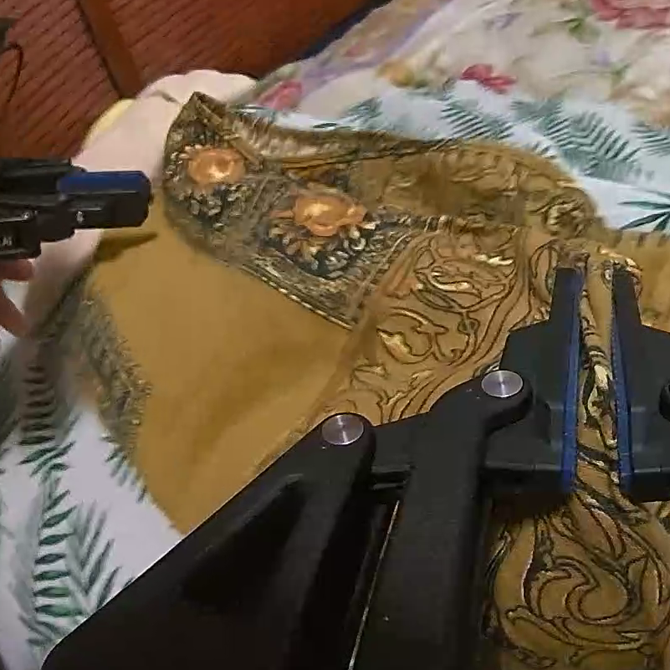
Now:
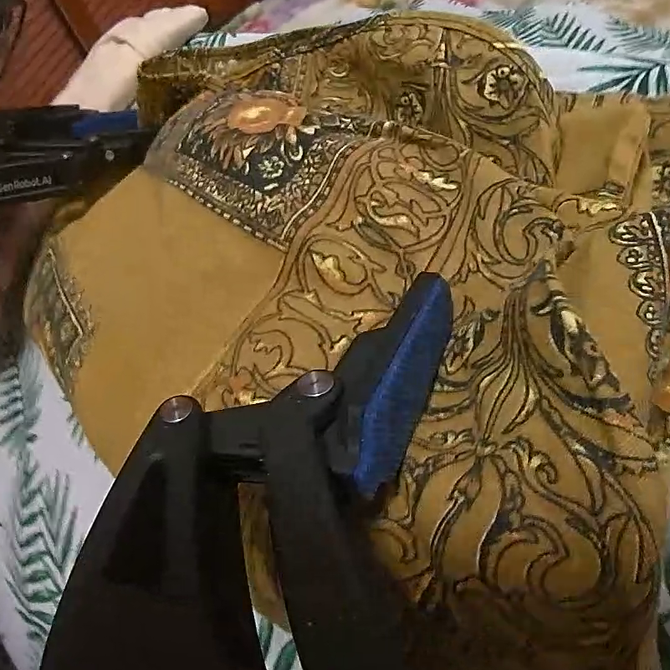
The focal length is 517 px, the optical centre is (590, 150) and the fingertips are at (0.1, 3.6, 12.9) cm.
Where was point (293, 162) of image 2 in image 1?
[356, 252]
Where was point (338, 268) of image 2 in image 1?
[404, 343]
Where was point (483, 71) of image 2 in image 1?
[548, 205]
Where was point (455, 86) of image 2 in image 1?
[521, 213]
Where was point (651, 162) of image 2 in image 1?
out of view
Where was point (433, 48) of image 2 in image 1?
[504, 178]
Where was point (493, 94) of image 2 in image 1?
[556, 225]
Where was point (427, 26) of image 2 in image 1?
[499, 157]
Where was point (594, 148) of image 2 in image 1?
[638, 280]
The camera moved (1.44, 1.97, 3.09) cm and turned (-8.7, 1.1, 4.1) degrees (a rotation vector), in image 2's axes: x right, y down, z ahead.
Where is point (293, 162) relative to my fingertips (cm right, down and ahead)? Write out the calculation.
Match in image 1: (356, 252)
Lens distortion: too large to triangulate
Depth ≈ 14.6 cm
Right of the camera ≈ -9.6 cm
Down from the camera ≈ 0.4 cm
Offset = (right, down, depth) - fingertips = (-9.6, 0.4, 14.6) - (0.1, 3.6, 12.9) = (-9.7, -3.2, 1.7) cm
Is that point where the fingertips would close? no
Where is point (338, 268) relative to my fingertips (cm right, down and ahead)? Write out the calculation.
Match in image 1: (404, 343)
Lens distortion: too large to triangulate
Depth ≈ 13.8 cm
Right of the camera ≈ -7.5 cm
Down from the camera ≈ 3.5 cm
Offset = (right, down, depth) - fingertips = (-7.5, 3.5, 13.8) - (0.1, 3.6, 12.9) = (-7.6, -0.1, 0.9) cm
Is that point where the fingertips would close? no
